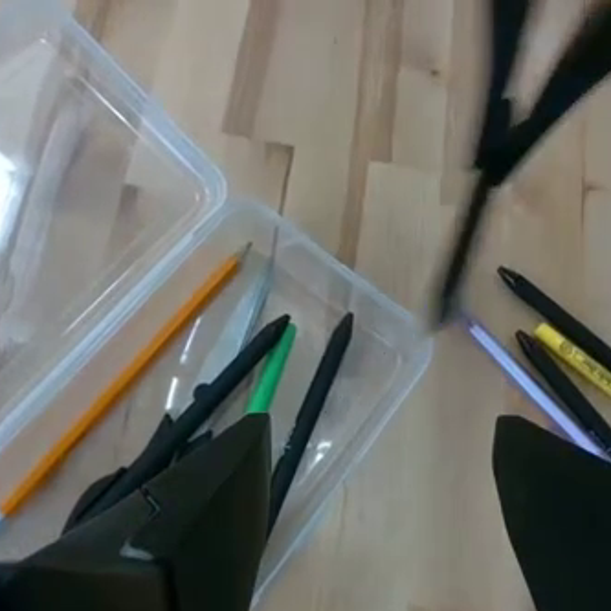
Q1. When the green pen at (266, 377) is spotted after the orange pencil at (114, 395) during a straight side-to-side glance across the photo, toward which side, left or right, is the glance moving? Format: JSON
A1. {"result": "right"}

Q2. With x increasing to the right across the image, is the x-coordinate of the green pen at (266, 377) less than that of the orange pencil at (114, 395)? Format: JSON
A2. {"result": "no"}

